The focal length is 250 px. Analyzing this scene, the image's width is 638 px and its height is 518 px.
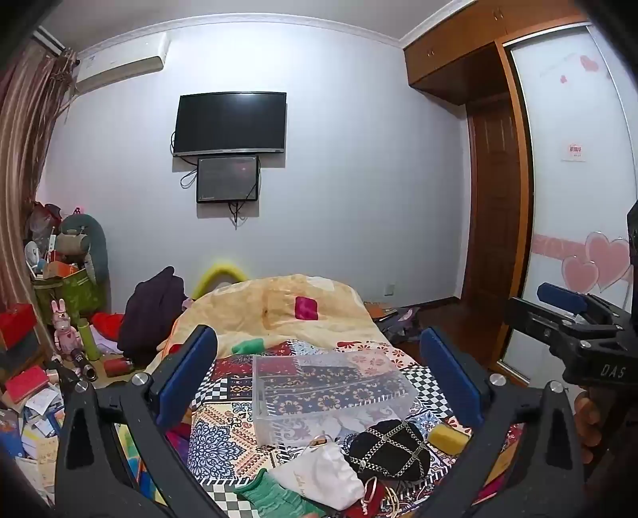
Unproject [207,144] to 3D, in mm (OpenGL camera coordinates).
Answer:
(-694, 698, -1292)

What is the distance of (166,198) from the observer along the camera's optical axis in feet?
4.43

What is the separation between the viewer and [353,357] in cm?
46.3

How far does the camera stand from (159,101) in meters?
1.17

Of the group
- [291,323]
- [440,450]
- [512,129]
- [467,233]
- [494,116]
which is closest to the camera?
[440,450]

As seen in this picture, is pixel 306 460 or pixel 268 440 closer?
pixel 306 460

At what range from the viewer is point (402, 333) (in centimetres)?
154.6

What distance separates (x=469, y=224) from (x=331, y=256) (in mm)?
1420

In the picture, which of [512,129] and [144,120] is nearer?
[144,120]

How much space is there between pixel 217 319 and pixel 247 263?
0.86 m

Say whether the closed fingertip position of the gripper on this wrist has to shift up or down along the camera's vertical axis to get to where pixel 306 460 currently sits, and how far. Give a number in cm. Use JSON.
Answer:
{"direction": "down", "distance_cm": 22.4}

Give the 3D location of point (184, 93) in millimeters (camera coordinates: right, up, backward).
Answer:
(-934, 1132, -1221)

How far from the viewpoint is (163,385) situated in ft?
0.22

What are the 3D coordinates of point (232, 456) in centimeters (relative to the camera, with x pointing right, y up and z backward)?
(-12.6, -28.8, -25.0)

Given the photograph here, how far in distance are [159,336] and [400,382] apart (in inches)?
29.61

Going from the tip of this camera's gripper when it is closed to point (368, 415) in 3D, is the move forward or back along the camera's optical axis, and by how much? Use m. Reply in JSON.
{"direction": "forward", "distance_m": 0.179}

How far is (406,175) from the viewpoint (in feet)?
5.96

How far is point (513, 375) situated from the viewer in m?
0.96

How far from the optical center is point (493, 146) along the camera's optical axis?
5.290 ft

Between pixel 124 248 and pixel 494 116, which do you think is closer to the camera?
pixel 124 248

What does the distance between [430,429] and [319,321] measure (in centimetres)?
55.1

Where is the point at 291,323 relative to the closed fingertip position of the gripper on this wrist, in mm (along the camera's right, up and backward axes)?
(-91, -181, -646)

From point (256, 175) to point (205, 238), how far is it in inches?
20.62

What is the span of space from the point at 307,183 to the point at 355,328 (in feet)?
3.61

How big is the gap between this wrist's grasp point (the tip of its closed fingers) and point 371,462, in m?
0.23

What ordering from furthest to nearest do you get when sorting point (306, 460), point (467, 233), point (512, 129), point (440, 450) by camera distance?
point (467, 233) > point (512, 129) > point (440, 450) > point (306, 460)

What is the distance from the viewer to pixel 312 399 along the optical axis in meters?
0.40
